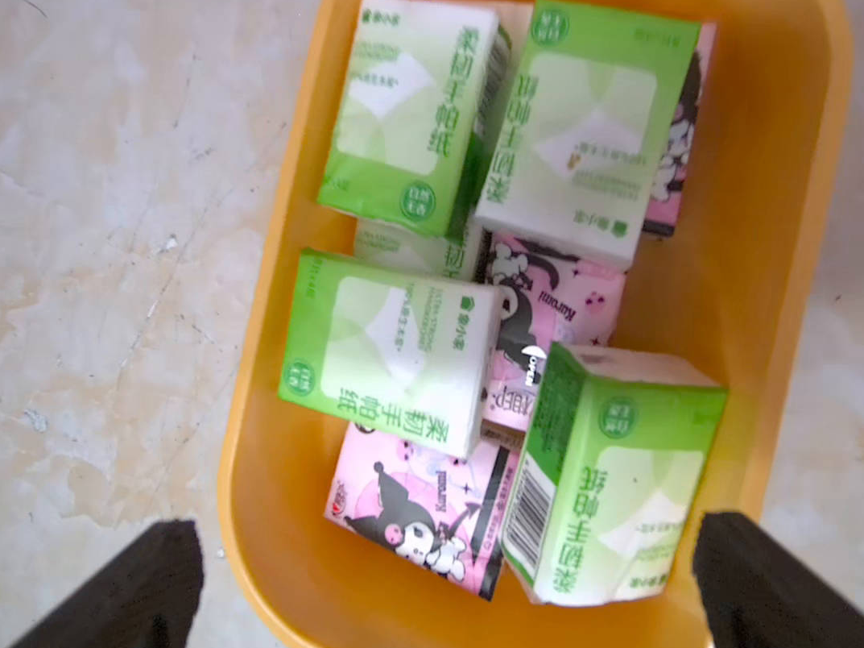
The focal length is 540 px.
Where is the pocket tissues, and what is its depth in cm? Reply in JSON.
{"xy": [415, 113], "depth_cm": 18.3}
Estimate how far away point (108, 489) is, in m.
0.277
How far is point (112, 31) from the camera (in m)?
0.294
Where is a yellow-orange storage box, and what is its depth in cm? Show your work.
Position in the image: (819, 113)
Opposite edges: (265, 245), (794, 362)
Apparent size = √((794 − 265)² + (362 − 245)²) = 542 px
True size ≈ 16.7 cm
Depth = focal length × true size ÷ apparent size = 540 × 16.7 ÷ 542 = 16.6 cm
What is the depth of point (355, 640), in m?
0.183
